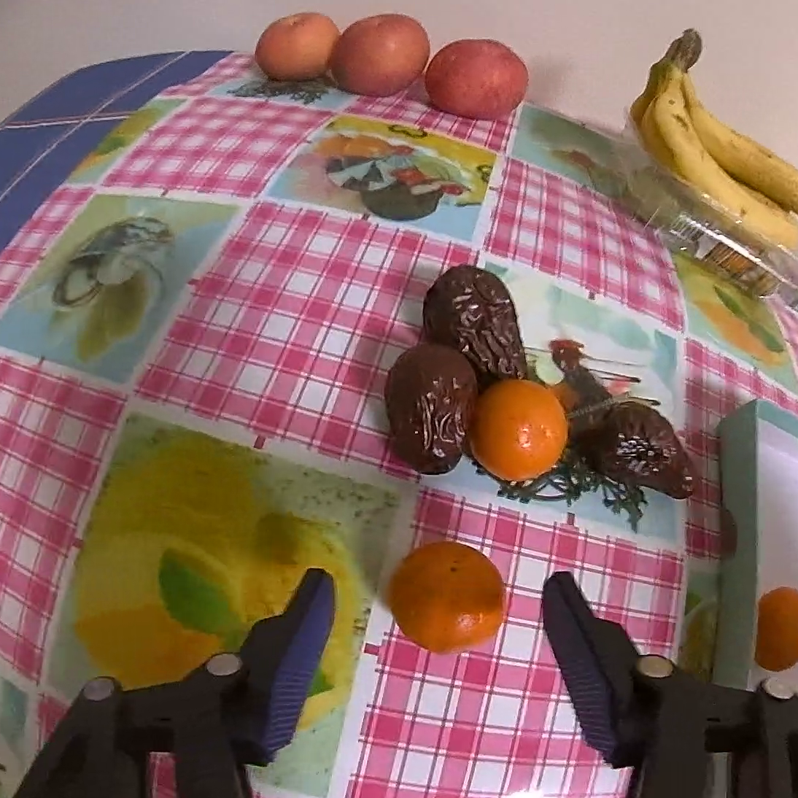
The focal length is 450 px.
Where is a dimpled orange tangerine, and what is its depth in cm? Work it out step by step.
Location: (447, 597)
Edges: (394, 620), (500, 573)
Size in pixels = sqrt((500 - 394)^2 + (620 - 573)^2) = 116 px
Real size ≈ 3.5 cm
Depth = focal length * real size / size in pixels = 450 * 3.5 / 116 = 13.6 cm
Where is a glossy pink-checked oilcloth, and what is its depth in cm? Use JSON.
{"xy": [252, 355], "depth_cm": 16.8}
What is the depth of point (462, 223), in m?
0.213
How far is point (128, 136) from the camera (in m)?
0.201
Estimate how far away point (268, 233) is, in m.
0.190
